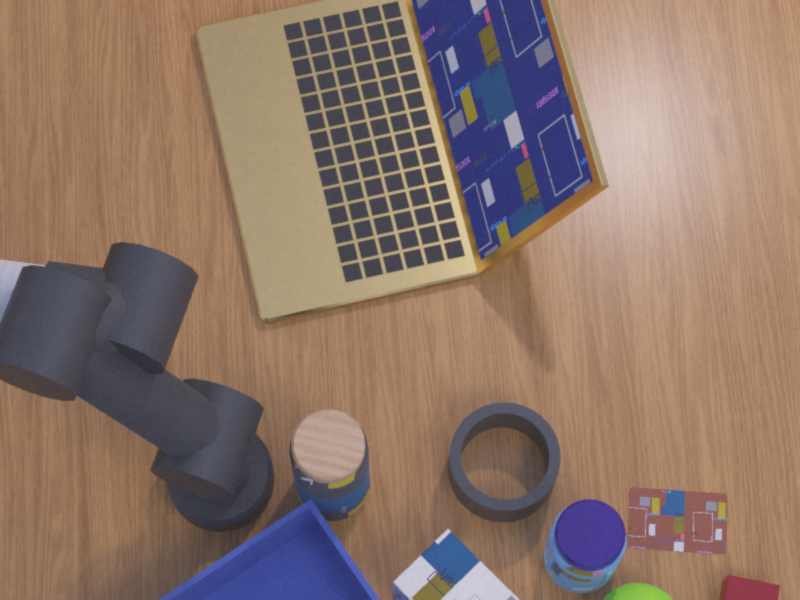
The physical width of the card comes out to 5 centimeters.
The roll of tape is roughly 9 centimeters across.
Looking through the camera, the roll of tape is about 173 centimeters away.
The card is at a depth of 173 centimeters.
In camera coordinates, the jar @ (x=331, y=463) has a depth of 159 centimeters.
